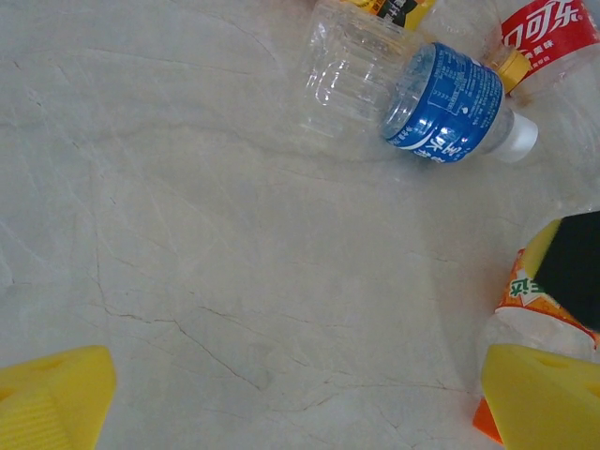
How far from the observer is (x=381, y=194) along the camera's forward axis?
9.73 inches

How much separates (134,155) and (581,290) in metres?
0.238

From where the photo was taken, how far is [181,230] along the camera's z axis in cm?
21.1

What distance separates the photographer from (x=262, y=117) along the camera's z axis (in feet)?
0.789

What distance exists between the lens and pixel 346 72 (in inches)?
7.87

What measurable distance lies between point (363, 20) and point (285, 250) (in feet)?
0.448

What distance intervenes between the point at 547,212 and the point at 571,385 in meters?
0.256

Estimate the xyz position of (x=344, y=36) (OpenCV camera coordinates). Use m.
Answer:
(0.027, -0.102, 0.196)

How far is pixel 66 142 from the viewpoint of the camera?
208mm

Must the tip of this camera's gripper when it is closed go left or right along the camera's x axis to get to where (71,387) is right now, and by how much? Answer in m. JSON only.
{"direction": "left", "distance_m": 0.048}

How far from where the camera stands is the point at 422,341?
0.228 m

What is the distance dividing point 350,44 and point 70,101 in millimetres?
164

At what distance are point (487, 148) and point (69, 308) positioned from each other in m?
0.258

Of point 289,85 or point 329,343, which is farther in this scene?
point 289,85

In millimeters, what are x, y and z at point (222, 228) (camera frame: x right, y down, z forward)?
(-42, 1, 217)

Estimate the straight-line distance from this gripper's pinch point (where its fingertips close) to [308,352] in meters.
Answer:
0.124

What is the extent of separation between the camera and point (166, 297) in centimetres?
20.0

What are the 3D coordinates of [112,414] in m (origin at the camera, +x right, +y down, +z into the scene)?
(-0.091, 0.094, 0.181)

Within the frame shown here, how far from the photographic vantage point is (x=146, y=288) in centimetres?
19.9

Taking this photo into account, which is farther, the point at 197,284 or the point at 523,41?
the point at 523,41

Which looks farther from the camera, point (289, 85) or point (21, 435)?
point (289, 85)

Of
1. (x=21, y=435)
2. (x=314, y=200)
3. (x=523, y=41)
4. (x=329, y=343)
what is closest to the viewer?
(x=21, y=435)

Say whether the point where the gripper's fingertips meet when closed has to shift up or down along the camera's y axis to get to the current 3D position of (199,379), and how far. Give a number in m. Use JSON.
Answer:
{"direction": "down", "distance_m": 0.046}

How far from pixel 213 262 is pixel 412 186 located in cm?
14.4

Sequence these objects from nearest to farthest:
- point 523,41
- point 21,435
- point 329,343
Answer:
point 21,435 → point 329,343 → point 523,41

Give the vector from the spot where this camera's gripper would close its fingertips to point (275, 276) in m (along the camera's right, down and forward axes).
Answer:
(-0.012, -0.006, 0.124)

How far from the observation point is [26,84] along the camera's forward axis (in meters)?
0.211
